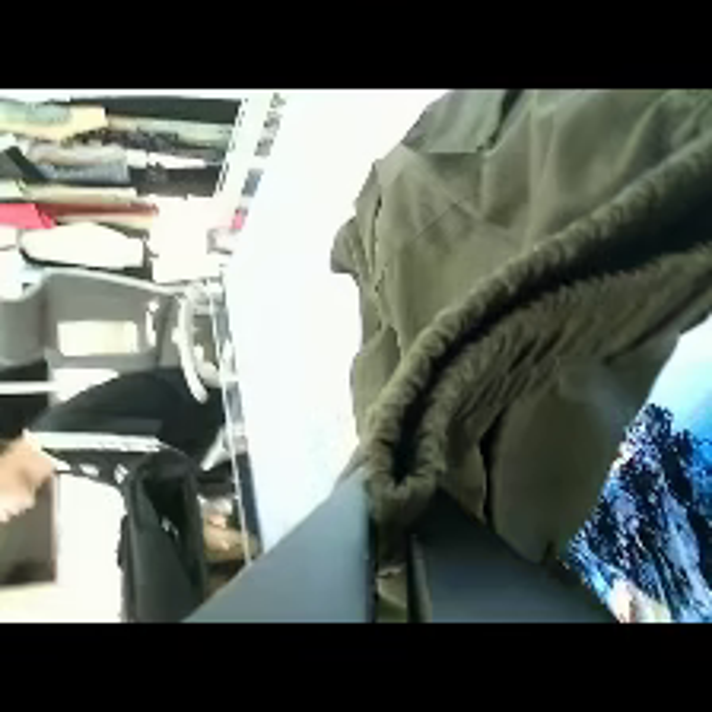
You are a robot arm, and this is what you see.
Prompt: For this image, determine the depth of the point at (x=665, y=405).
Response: Roughly 353 mm

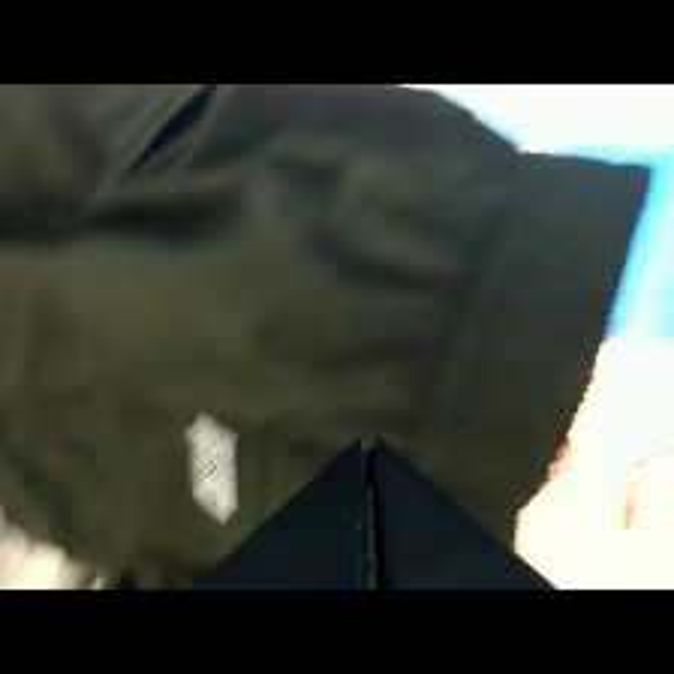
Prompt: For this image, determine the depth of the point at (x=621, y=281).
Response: Roughly 274 mm

